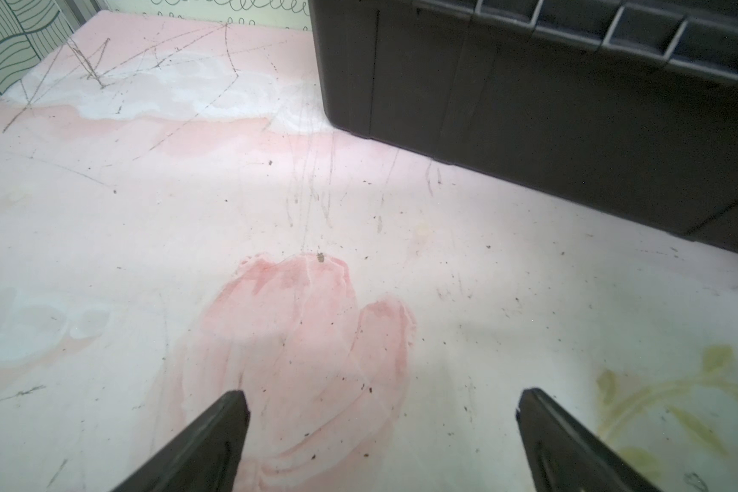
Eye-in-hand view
finger-to-black toolbox at (x=623, y=103) gap: 0.184 m.
